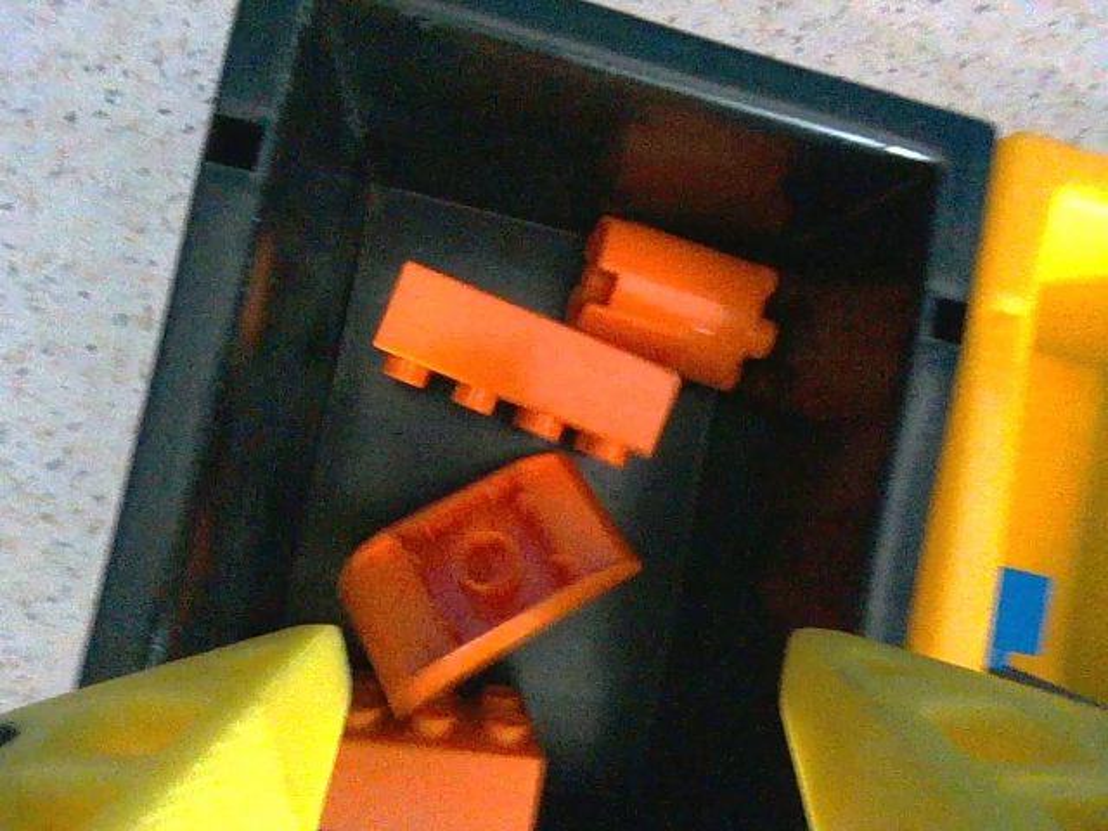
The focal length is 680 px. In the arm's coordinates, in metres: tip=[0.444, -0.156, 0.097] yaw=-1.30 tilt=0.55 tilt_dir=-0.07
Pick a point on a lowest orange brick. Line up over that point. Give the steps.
Lowest orange brick: at (431, 781)
Where the gripper would land: (513, 581)
Gap right in the picture ≈ -0.018 m
Gap up in the picture ≈ -0.039 m
Picture right, in the arm's axes = (cos(yaw), sin(yaw)) = (cos(-1.30), sin(-1.30)) = (0.267, -0.964)
Picture up, in the arm's axes = (-sin(yaw), cos(yaw)) = (0.964, 0.267)
Move = gap right × picture right + gap up × picture up = -0.018 × (0.267, -0.964) + (-0.039) × (0.964, 0.267) = (-0.042, 0.007) m
New position = tip + move = (0.444, -0.156) + (-0.042, 0.007) = (0.402, -0.149) m
Distance to move = √((-0.042)² + 0.007²) = 0.043 m
Already lined up (within 0.02 m)? 0.043 ≥ 0.02, so no
